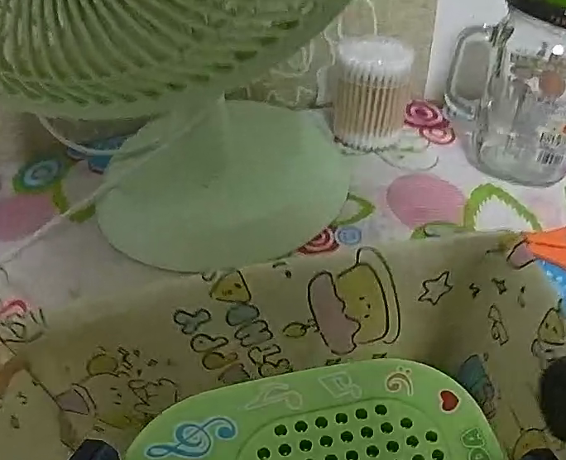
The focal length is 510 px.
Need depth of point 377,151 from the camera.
About 37.9 centimeters.
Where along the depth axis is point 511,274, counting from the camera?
About 16.8 centimeters.
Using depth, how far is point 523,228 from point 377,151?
About 12.3 centimeters.
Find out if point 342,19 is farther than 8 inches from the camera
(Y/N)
Y.
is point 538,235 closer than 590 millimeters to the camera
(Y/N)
Y.
